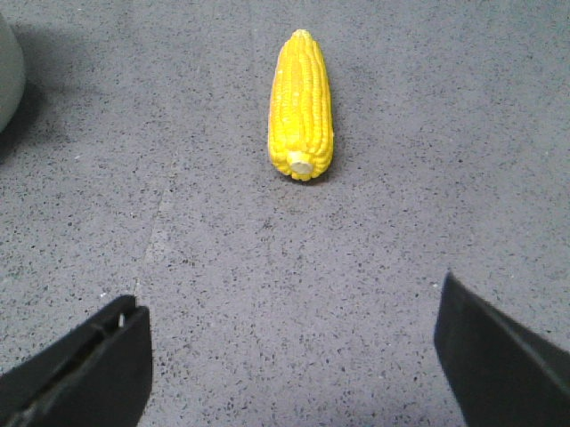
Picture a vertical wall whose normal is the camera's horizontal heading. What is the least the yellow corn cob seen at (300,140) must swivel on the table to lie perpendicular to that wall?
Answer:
1 deg.
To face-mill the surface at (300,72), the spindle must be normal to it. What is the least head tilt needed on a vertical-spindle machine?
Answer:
5 deg.
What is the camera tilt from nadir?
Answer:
36 deg.
